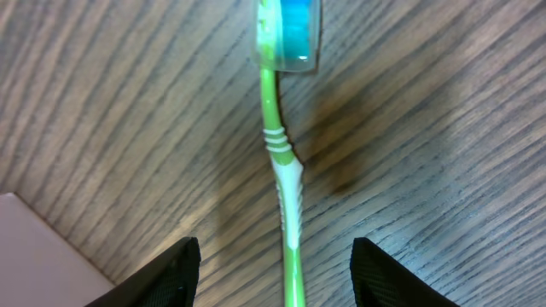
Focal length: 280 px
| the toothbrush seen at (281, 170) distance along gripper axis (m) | 0.031 |
